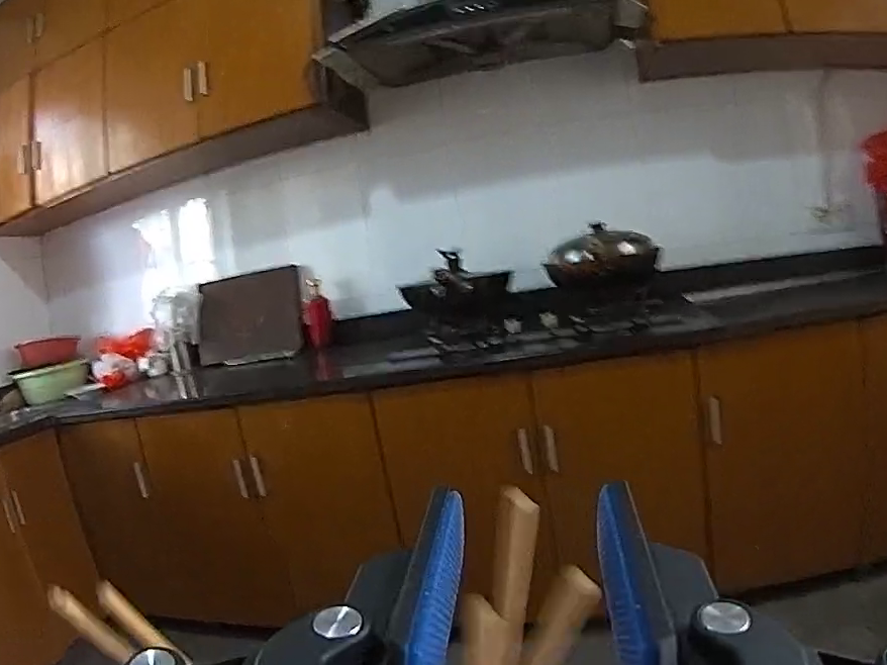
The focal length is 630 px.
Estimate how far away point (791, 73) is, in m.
1.702
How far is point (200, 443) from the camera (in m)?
1.424
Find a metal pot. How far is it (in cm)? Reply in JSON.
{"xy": [602, 256], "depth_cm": 146.6}
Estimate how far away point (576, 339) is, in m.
1.373
